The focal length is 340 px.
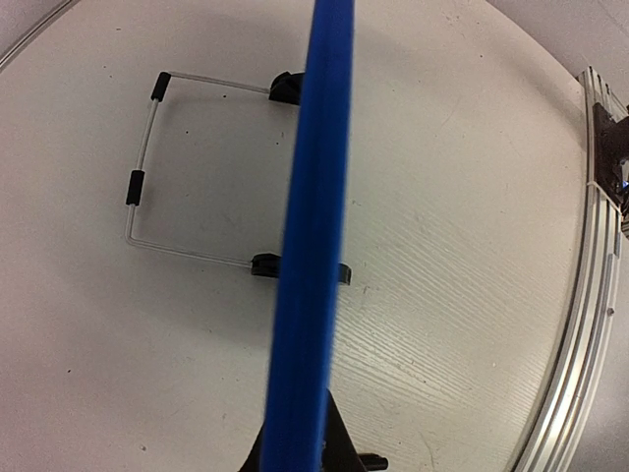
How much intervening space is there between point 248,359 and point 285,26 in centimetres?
33.1

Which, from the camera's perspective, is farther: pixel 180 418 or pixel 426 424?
pixel 426 424

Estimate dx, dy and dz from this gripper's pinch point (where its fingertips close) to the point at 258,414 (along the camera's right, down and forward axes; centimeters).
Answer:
(-3.5, 8.4, 12.6)

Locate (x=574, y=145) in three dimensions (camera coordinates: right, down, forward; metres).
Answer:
(0.409, -0.129, 0.384)

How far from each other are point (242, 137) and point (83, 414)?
26.4 centimetres

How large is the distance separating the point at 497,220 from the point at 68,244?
400 mm

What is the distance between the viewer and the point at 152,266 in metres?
0.233

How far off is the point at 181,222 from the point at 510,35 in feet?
1.882

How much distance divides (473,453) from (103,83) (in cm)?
50.1

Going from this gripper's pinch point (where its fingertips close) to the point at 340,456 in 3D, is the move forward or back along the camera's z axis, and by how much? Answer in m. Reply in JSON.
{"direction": "back", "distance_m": 0.034}

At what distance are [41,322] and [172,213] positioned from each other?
0.143 metres

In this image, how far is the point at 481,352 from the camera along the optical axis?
267 mm

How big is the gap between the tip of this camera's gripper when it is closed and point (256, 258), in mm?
162

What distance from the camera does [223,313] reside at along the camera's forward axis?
23.5cm

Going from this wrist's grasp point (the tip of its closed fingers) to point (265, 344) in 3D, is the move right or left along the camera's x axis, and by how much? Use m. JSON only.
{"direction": "left", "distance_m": 0.030}

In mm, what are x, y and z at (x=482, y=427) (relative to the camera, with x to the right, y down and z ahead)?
(166, 186, 248)

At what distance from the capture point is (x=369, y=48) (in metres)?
0.335

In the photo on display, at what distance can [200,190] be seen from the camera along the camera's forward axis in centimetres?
25.5

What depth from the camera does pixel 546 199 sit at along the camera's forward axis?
337 mm

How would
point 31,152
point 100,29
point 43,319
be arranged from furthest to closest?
point 100,29 → point 31,152 → point 43,319

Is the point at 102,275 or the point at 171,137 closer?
the point at 102,275

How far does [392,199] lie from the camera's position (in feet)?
0.946

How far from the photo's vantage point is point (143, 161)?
252 mm

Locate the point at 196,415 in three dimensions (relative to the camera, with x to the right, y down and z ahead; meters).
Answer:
(-0.081, 0.136, 0.211)

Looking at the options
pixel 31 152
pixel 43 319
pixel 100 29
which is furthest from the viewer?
pixel 100 29

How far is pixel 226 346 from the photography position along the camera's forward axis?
0.752 feet

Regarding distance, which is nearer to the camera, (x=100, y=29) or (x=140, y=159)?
(x=140, y=159)
